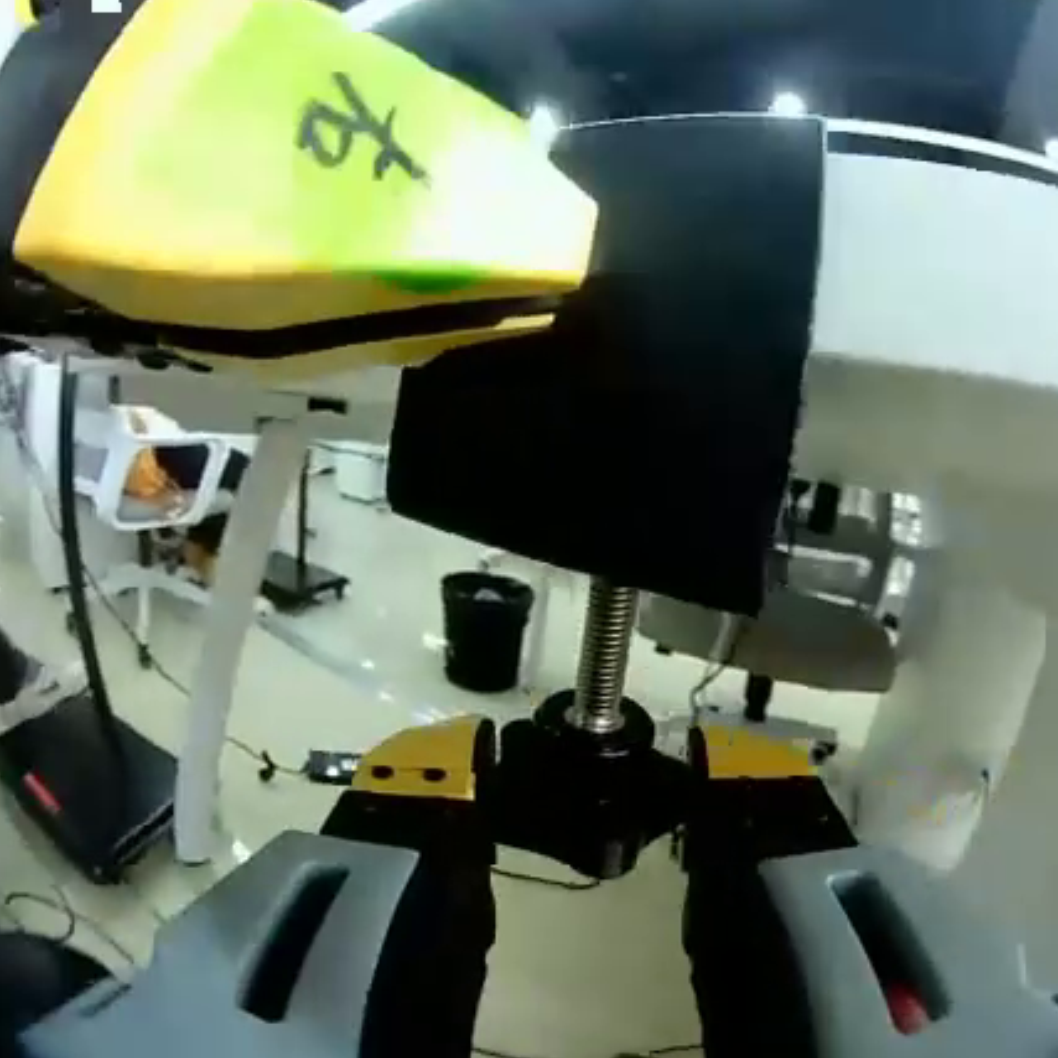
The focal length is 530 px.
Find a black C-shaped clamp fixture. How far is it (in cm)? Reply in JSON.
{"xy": [620, 343], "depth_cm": 5.3}
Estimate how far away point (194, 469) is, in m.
1.121
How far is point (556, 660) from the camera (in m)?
1.602
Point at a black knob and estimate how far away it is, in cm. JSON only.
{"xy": [598, 771], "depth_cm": 8.4}
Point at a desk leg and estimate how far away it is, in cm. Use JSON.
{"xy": [229, 620], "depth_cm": 49.7}
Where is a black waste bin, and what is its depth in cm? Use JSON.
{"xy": [481, 623], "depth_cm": 131.8}
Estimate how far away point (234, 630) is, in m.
0.500
